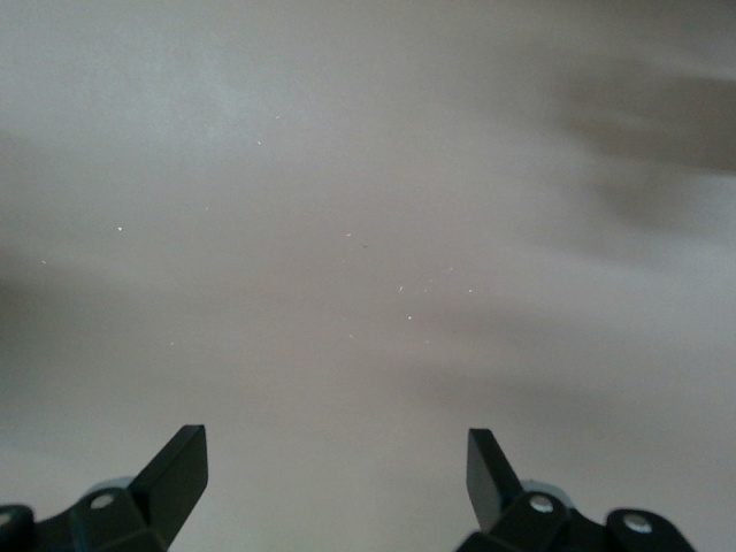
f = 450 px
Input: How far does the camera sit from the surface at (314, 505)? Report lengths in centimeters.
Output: Looks like 58.1 cm.
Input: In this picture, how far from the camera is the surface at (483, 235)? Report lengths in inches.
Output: 20.0 in from the camera.
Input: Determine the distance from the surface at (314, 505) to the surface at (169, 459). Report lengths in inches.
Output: About 20.5 in, straight-line.
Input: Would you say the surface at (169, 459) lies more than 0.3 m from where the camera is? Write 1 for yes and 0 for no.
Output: 0
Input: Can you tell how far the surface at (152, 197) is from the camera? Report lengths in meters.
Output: I'd say 0.503 m.
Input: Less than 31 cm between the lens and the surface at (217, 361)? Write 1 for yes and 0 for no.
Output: 0
